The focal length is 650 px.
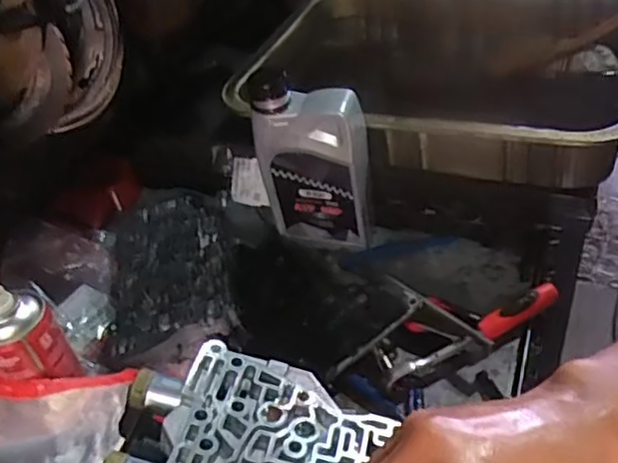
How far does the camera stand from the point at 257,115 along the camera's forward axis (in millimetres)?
681

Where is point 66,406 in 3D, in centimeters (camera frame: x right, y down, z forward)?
(-22.8, 16.5, 62.2)

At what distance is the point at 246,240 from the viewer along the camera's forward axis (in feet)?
2.69

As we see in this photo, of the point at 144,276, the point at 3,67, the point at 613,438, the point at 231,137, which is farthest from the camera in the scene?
the point at 231,137

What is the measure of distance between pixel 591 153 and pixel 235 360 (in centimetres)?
42.2

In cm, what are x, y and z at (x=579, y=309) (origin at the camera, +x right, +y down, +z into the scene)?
(69.0, 20.0, 163.5)

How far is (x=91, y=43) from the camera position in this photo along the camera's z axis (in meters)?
0.67

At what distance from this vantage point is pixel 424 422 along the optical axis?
278mm

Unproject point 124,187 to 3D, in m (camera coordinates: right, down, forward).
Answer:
(-0.252, -0.061, 0.902)

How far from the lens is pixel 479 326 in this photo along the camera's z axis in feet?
2.12

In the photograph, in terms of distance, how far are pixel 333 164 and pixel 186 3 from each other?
0.759ft

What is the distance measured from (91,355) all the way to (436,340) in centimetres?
37.3

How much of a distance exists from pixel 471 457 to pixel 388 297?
0.42 metres

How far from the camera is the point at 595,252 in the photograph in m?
1.70

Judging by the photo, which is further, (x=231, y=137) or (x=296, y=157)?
(x=231, y=137)

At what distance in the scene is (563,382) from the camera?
31.2 centimetres

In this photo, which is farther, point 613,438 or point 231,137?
point 231,137

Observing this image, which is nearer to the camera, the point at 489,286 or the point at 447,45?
the point at 489,286

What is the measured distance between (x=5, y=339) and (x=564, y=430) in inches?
18.56

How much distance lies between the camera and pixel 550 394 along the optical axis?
0.31m

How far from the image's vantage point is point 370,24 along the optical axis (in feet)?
3.58

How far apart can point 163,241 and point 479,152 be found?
0.39 metres

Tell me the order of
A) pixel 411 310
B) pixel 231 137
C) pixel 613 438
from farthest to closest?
pixel 231 137, pixel 411 310, pixel 613 438
